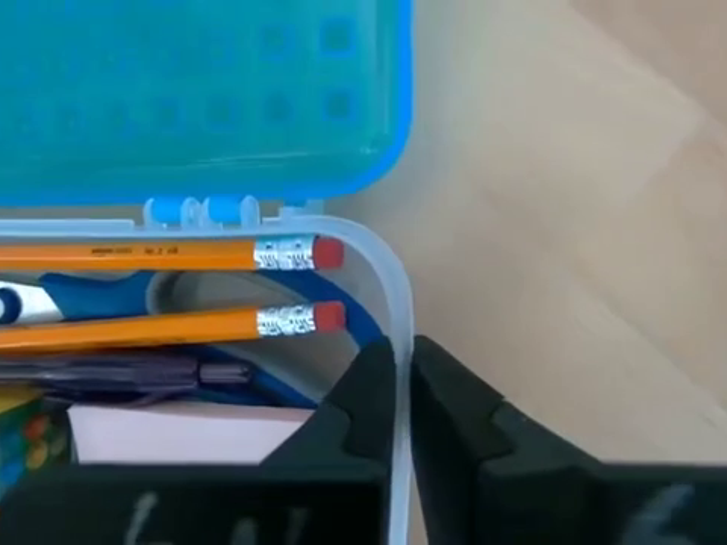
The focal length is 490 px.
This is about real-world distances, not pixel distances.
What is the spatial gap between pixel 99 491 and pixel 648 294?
11.9cm

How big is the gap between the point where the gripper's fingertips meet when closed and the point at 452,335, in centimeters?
2.3

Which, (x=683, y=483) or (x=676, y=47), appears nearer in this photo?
(x=683, y=483)

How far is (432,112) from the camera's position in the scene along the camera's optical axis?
125 mm

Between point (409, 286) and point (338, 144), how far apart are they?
1.51 inches

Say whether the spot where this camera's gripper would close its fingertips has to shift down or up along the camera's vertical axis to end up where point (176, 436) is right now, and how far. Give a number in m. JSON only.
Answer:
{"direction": "down", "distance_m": 0.019}

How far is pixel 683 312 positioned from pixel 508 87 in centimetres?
6.8

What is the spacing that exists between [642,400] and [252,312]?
0.095 metres

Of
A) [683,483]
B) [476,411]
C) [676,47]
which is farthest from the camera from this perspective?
[676,47]

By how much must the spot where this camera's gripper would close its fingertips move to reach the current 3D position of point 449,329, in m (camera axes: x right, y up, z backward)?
(0.014, 0.004, -0.018)

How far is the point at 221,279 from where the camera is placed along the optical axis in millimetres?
130

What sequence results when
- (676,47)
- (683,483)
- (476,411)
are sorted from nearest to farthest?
(683,483), (476,411), (676,47)

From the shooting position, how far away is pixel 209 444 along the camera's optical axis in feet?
0.360

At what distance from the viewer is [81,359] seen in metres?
0.117

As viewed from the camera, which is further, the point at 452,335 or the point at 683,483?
the point at 452,335

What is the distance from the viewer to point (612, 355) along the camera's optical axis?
4.66 inches

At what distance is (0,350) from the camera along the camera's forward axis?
0.387ft

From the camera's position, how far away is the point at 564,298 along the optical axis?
12.0cm

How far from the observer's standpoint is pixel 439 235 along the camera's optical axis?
12.6 centimetres

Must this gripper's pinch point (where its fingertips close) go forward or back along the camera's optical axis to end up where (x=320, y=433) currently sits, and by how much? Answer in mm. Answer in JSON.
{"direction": "back", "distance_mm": 47}

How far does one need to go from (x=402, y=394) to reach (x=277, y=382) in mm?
42

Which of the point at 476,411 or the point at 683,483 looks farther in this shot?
the point at 476,411

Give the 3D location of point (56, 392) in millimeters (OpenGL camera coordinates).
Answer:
(-75, -30, -117)

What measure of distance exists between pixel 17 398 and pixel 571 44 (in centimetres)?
15.6

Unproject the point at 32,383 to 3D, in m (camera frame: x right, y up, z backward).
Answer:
(-0.081, -0.027, -0.117)

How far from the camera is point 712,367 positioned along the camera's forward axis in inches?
4.48

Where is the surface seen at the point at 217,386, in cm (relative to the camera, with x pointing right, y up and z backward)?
(-3.6, -2.8, -11.9)
